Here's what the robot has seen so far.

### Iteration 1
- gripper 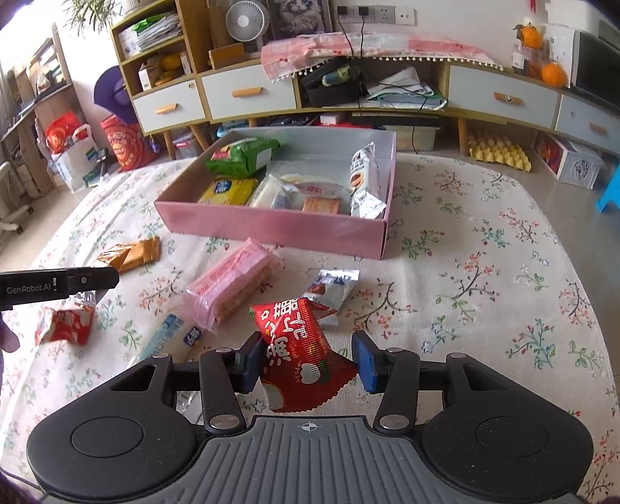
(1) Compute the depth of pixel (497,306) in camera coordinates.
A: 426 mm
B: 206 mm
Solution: B
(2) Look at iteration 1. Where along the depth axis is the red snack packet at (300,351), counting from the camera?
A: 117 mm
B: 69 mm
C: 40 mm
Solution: A

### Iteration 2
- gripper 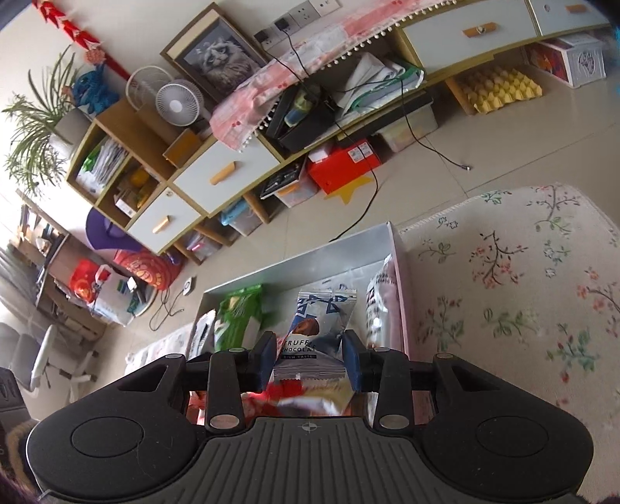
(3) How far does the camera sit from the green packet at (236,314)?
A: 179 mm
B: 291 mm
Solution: B
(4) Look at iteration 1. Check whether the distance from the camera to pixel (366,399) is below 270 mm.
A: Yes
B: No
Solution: A
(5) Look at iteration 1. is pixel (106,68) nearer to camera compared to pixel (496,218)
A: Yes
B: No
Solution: B
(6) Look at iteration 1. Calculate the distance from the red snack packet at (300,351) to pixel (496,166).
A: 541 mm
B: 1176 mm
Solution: B
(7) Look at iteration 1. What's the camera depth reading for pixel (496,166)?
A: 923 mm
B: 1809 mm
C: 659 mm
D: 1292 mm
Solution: A
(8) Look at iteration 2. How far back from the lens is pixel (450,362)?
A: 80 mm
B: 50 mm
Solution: A
